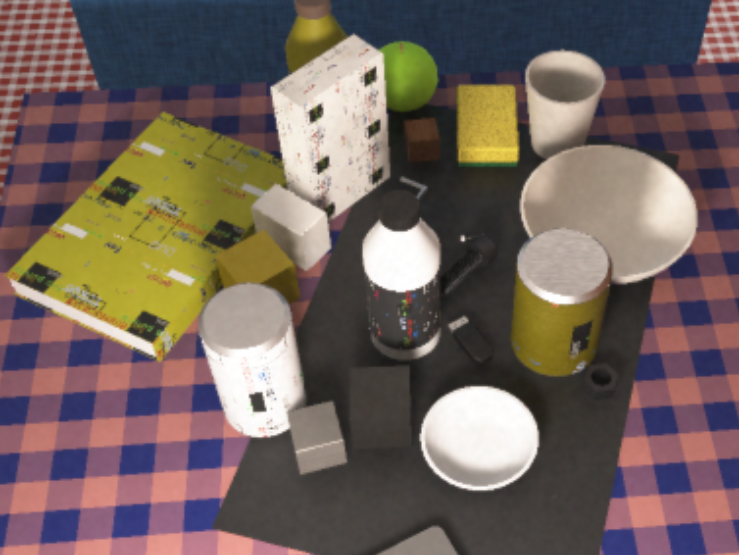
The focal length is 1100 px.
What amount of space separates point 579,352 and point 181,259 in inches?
13.71

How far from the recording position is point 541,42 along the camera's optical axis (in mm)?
1421

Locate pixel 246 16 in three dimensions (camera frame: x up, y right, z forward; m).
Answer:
(0.322, -0.150, 1.382)

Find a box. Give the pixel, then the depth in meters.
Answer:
[334, 126], 0.932 meters

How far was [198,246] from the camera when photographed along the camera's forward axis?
3.179 feet

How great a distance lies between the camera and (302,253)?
96.0cm

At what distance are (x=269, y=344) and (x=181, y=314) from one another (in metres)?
0.168

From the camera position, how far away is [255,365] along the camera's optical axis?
0.795m

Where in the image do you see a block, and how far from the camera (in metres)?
[293,226], 0.946 metres

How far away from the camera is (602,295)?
82.1 cm

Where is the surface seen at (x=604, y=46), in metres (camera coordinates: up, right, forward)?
(0.306, 0.311, 1.428)

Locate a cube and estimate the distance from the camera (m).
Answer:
[422,140], 1.029 m

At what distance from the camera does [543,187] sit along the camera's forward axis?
3.250ft

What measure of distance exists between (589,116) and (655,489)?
13.96 inches

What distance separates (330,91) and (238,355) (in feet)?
0.801

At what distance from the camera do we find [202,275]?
0.949 meters

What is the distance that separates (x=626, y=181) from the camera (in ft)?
3.283
